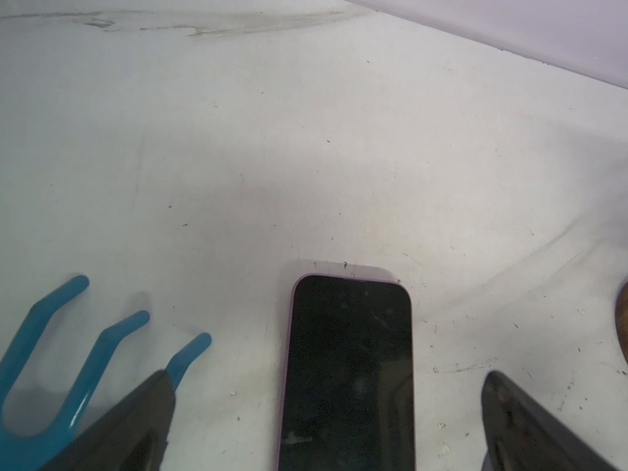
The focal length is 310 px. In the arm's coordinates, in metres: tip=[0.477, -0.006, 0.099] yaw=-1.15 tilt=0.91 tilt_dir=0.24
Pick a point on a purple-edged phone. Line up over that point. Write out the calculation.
Purple-edged phone: at (350, 399)
Going straight down, the gripper lands at: (300, 377)
Offset right in the image ~ 0.027 m
Offset up in the image ~ -0.010 m
Image right, in the arm's axes = (cos(yaw), sin(yaw)) = (cos(-1.15), sin(-1.15)) = (0.408, -0.913)
Image up, in the arm's axes = (-sin(yaw), cos(yaw)) = (0.913, 0.408)
Move = offset right * image right + offset up * image up = 0.027 * (0.408, -0.913) + (-0.010) * (0.913, 0.408) = (0.002, -0.029) m
Target = tip + move = (0.477, -0.006) + (0.002, -0.029) = (0.479, -0.035) m
Length of the move = sqrt(0.002**2 + (-0.029)**2) = 0.029 m
Lined up already (within 0.02 m)? 0.029 >= 0.02, so no
